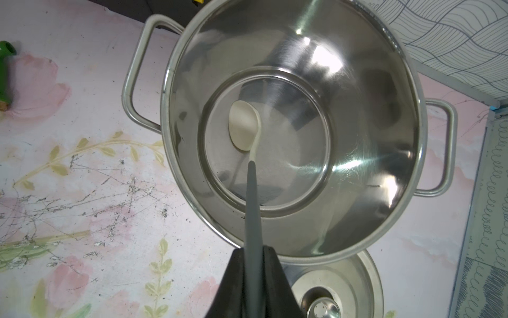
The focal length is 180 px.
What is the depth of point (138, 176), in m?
0.309
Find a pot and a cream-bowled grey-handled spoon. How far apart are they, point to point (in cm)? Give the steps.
Pot: at (313, 60), depth ≈ 28.1 cm
Cream-bowled grey-handled spoon: at (244, 115), depth ≈ 28.5 cm
Gap in the image plane ≈ 13.6 cm
Depth gap = 28.5 − 28.1 = 0.4 cm
Straight-line distance = √(gap in the image plane² + depth gap²) = √(13.6² + 0.4²) = 13.6 cm
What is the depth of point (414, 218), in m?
0.359
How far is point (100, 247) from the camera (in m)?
0.293
